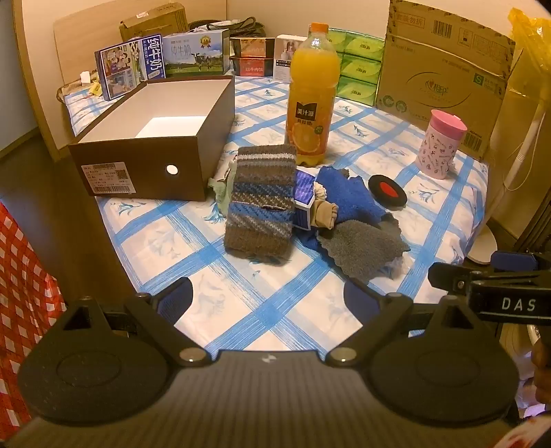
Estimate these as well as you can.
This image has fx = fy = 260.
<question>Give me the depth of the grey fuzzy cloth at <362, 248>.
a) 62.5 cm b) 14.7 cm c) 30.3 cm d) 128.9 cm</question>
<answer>c) 30.3 cm</answer>
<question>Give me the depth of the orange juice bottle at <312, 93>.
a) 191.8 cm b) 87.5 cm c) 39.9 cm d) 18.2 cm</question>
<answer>c) 39.9 cm</answer>
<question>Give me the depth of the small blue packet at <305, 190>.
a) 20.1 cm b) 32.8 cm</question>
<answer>b) 32.8 cm</answer>
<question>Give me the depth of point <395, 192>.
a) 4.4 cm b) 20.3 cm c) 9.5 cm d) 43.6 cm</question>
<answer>d) 43.6 cm</answer>
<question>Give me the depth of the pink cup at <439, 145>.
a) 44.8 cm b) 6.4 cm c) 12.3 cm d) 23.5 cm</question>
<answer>a) 44.8 cm</answer>
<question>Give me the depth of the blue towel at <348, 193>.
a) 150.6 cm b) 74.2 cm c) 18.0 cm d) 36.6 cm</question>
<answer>d) 36.6 cm</answer>
